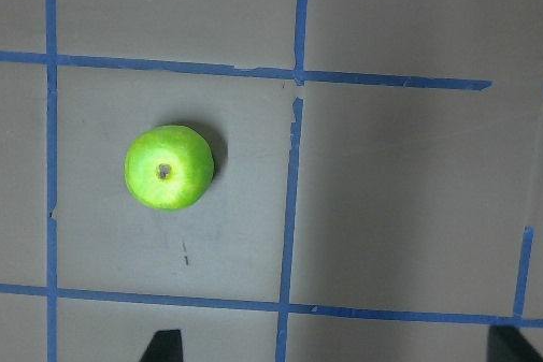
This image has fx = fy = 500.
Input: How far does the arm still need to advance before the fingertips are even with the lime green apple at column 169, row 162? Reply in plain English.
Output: To be level with the lime green apple at column 169, row 162, the gripper must still advance 26.7 centimetres.
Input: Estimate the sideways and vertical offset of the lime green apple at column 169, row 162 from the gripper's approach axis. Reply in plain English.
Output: To line the gripper up with the lime green apple at column 169, row 162 in its own frame, it should move 12.0 centimetres left and 2.4 centimetres up.
